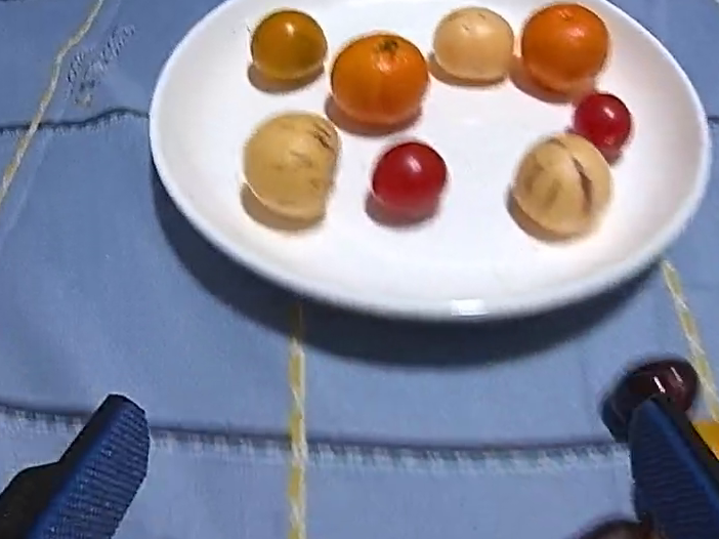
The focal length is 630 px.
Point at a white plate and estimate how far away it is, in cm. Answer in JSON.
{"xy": [467, 262], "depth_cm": 24.9}
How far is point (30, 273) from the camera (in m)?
0.25
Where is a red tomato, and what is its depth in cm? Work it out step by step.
Position in the image: (410, 174)
Opposite edges: (394, 216), (423, 143)
Apparent span = √((423 − 394)² + (216 − 143)²) = 79 px
Physical span ≈ 3.1 cm
Distance = focal length × physical span / apparent span = 630 × 3.1 / 79 = 24.7 cm
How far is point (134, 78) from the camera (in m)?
0.33
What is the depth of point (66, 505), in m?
0.08
